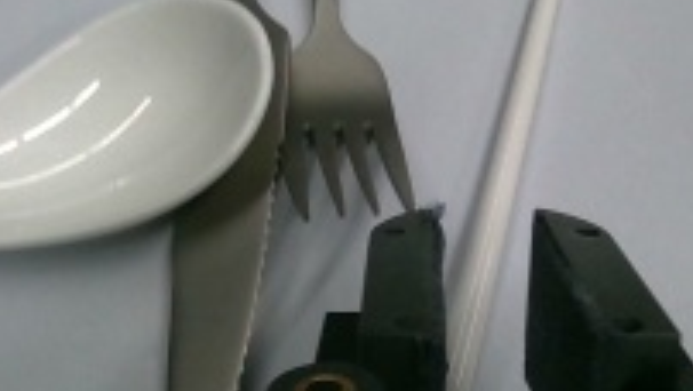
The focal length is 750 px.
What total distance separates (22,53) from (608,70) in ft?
0.412

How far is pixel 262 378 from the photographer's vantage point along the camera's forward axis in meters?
0.126

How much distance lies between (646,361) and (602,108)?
10.2 cm

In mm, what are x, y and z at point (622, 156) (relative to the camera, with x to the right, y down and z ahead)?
(59, -8, 154)

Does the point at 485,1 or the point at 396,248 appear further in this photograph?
the point at 485,1

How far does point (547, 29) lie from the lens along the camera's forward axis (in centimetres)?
17.1

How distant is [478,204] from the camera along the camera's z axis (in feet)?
0.478

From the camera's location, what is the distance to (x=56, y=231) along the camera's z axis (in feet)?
0.417

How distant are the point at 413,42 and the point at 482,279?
0.193ft

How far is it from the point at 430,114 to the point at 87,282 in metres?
0.074

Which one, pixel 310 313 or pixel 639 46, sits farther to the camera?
pixel 639 46

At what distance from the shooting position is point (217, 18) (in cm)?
13.7

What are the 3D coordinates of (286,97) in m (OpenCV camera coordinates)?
(-0.011, -0.019, 0.151)

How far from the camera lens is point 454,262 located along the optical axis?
0.139m

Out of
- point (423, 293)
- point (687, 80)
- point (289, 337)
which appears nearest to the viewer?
point (423, 293)

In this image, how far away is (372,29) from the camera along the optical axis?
168 millimetres

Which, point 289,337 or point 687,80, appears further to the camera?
point 687,80

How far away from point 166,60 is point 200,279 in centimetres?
4.0

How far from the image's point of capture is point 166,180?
0.129 meters

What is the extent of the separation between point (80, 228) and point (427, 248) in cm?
6.4

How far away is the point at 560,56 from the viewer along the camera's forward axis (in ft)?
0.548

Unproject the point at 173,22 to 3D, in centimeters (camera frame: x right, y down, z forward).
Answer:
(-3.1, -3.1, 14.0)

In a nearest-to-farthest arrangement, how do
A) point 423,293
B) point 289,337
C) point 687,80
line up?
point 423,293, point 289,337, point 687,80
